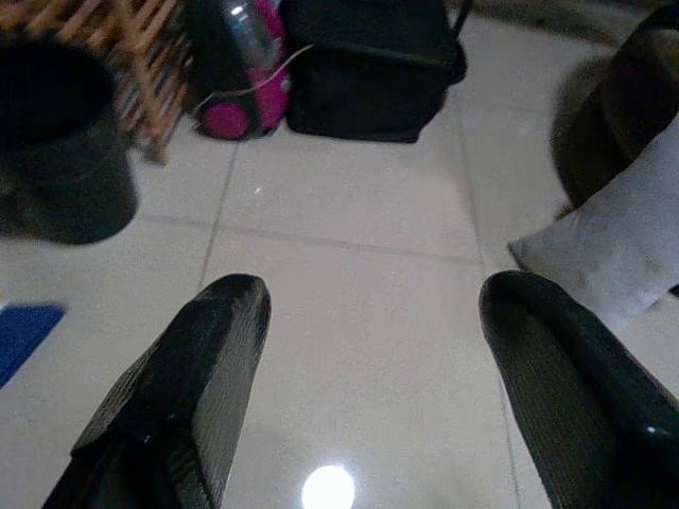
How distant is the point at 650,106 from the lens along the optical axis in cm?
82.8

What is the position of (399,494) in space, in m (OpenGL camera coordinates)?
(0.086, -0.363, -0.648)

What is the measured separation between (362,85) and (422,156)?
24.2 cm

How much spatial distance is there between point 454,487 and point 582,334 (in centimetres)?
70.8

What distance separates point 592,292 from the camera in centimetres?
79.4

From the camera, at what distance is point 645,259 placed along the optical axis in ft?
2.41

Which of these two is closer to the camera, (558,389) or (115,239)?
(558,389)

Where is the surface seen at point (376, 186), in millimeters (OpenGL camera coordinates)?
(75, 153, -963)

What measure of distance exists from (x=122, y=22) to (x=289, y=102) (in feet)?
1.27

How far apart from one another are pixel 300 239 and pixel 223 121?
0.983 ft

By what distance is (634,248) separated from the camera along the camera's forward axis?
74.2cm

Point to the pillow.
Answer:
[615, 244]

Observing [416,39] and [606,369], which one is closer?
[606,369]

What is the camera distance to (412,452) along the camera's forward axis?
0.68 metres

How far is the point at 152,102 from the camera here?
755 millimetres

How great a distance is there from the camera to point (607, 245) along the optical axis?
770mm

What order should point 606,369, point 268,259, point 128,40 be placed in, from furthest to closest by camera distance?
point 268,259
point 128,40
point 606,369

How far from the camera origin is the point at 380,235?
895 mm
